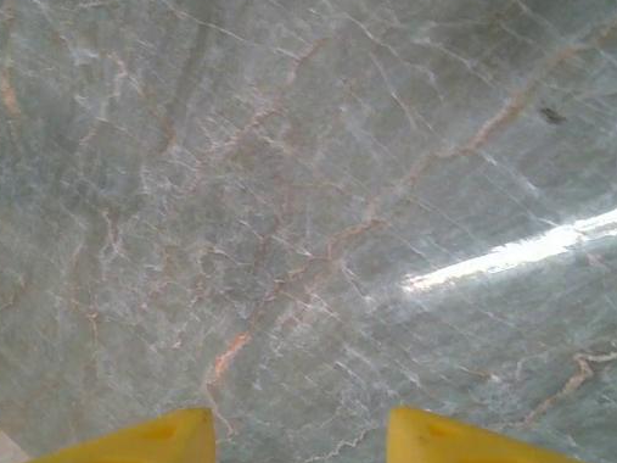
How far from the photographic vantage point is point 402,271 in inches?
7.19

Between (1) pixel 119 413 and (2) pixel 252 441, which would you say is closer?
(2) pixel 252 441

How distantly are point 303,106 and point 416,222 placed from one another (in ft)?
0.18

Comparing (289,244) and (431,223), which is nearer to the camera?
(431,223)

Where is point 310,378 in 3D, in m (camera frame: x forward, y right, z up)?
(0.245, 0.001, -0.077)

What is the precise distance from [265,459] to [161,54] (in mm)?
264

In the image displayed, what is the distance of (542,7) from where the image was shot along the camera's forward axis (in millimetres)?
121

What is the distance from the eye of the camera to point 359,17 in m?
0.14

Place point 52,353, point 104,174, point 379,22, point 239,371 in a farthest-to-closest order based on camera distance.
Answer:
point 52,353, point 239,371, point 104,174, point 379,22

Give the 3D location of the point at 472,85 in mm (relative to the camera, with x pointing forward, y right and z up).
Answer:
(137, 47, 41)

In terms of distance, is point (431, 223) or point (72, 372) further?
point (72, 372)

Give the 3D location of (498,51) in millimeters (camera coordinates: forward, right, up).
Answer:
(130, 51, 48)

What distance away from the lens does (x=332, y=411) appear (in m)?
0.25

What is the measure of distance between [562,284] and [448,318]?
44mm

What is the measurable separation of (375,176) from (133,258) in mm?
155

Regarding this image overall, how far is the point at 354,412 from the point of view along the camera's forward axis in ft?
0.80

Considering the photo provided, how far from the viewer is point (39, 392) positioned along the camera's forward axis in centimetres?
45.9

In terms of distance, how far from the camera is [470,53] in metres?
0.13

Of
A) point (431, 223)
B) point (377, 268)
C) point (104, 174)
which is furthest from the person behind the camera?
point (104, 174)

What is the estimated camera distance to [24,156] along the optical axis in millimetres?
252

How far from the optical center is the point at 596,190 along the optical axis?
0.14m

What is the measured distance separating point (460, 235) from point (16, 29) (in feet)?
0.67

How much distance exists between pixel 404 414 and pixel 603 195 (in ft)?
0.31
